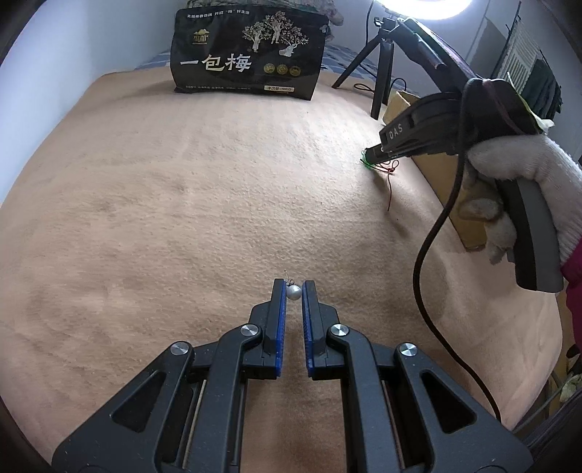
The estimated distance from the small silver ball earring near (293,292) to the point at (384,247) is 3.6 inches.
The small silver ball earring near (293,292) is at a depth of 4.6 inches.
Measured from the camera, the closer of the point at (335,372) and the point at (394,241) is the point at (335,372).
